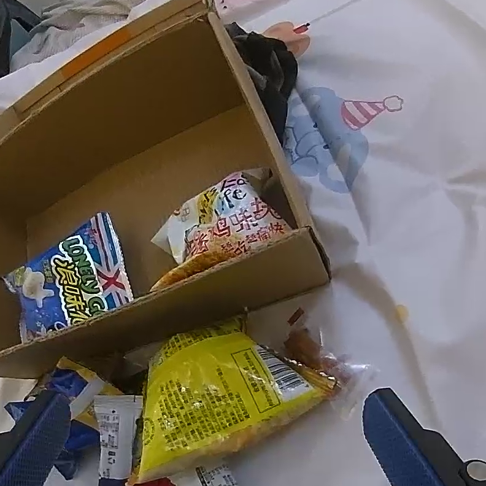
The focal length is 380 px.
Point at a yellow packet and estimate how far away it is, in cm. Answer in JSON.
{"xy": [219, 390], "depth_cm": 18.5}
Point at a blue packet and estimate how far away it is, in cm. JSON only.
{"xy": [79, 280], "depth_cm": 27.7}
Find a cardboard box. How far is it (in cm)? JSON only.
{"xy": [154, 113], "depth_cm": 29.0}
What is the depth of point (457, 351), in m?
0.165
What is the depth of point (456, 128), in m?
0.207
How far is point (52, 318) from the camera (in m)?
0.268
